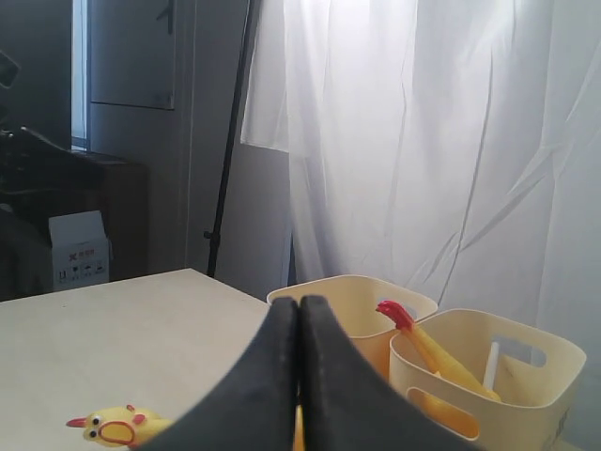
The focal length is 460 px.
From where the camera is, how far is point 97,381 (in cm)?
66.3

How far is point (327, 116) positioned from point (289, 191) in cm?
30.2

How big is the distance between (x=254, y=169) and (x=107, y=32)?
127.0cm

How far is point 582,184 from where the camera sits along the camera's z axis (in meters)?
0.713

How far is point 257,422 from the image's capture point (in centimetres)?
6.5

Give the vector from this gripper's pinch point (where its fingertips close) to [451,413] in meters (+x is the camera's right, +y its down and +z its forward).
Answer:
(0.155, 0.178, 0.353)

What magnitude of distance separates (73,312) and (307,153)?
2.162ft

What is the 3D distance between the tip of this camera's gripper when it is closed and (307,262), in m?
1.182

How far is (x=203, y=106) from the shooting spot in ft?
5.652

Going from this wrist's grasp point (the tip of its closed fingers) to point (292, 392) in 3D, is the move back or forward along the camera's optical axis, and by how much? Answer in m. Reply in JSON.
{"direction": "back", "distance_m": 0.038}

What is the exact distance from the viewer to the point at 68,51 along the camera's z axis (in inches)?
81.69

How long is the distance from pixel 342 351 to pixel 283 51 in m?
1.274

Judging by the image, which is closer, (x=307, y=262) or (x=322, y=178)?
(x=322, y=178)

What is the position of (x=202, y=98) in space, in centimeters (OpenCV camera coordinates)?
(-35.9, -40.2, 172.4)

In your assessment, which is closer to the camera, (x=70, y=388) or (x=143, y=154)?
(x=70, y=388)

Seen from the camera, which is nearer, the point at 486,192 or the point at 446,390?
the point at 446,390

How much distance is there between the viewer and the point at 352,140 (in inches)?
41.48

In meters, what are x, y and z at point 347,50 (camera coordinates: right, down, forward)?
(0.111, -0.354, 1.054)

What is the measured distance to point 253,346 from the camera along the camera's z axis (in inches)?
3.56

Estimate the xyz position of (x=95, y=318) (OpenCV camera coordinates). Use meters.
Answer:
(-0.376, 0.206, 0.862)

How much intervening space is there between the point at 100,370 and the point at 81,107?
1.956 meters

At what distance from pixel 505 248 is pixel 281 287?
78.8 cm

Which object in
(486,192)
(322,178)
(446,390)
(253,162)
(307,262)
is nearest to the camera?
(446,390)

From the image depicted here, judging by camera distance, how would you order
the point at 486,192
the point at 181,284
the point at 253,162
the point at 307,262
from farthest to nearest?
1. the point at 253,162
2. the point at 307,262
3. the point at 181,284
4. the point at 486,192

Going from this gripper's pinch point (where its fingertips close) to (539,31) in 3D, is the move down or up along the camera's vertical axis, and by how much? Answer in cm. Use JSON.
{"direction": "up", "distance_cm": 31.1}

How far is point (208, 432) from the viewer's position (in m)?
0.063

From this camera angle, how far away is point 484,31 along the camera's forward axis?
0.814 m
